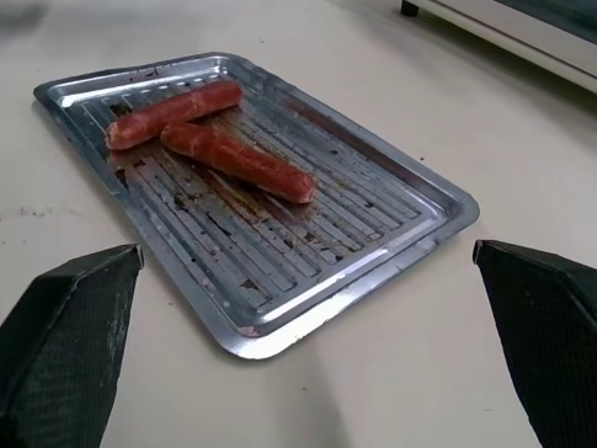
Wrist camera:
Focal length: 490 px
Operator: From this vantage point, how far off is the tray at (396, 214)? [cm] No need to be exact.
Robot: 24 centimetres
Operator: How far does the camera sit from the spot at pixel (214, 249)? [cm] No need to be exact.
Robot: 21 centimetres
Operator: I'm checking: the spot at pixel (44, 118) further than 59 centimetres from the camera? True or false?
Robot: false
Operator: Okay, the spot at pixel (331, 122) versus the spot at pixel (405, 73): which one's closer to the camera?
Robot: the spot at pixel (331, 122)
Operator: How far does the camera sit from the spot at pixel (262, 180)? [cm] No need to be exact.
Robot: 23 centimetres
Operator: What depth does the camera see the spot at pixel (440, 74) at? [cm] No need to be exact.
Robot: 39 centimetres
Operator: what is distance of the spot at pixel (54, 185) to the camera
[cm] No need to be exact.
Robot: 23 centimetres
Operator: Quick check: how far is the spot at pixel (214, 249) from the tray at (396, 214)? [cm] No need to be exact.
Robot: 9 centimetres
